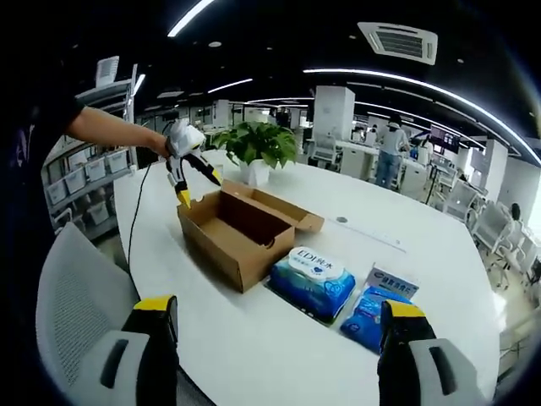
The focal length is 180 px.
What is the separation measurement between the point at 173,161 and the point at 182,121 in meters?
0.09

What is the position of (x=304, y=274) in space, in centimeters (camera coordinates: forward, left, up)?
(29.2, -4.3, -9.6)

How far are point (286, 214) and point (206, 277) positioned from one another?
322mm

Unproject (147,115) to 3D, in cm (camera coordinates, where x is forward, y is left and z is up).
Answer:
(415.5, 459.6, 356.7)

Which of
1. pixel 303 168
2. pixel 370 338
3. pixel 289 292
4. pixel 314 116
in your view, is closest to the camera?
pixel 370 338

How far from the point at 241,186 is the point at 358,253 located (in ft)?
1.44

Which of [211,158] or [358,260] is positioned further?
[211,158]

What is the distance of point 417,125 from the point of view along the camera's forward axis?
4151 millimetres

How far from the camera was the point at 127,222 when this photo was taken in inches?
19.57

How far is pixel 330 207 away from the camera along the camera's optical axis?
2.185 feet

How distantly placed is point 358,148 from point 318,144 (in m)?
0.84

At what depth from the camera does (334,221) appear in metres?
0.58

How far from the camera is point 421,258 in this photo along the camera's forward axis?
411 millimetres

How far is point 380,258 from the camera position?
422 mm

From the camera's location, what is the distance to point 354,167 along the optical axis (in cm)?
295.9

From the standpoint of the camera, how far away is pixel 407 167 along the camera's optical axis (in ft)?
7.64

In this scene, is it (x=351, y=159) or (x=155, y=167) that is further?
(x=351, y=159)

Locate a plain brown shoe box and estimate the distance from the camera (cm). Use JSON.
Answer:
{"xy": [241, 227], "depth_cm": 50.7}
